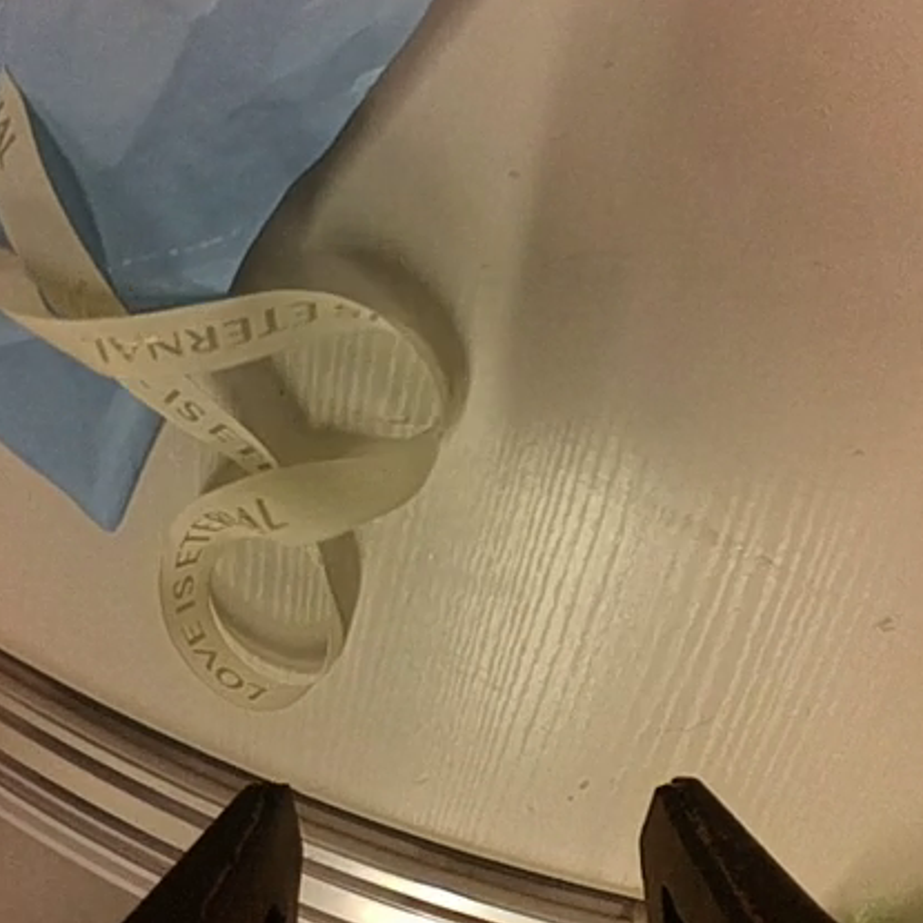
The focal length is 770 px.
The blue paper located at (190, 43) - up or down from the gripper's centerline in the wrist image?
up
Give me the range from the camera to the blue paper located at (190, 43). (in centimeters) Just the number.
16.0
i need the depth for the cream lettered fabric ribbon located at (310, 499)
(in centimeters) Just the number.
20.7
Which way, and how far, should the hand shift sideways to be centered on the cream lettered fabric ribbon located at (310, 499) in centimeters? Just the number. Count left as positive.
4.5
Determine the left-right offset of the blue paper located at (190, 43) from the fingertips. (in centimeters) Just the number. Positive means left.
6.9
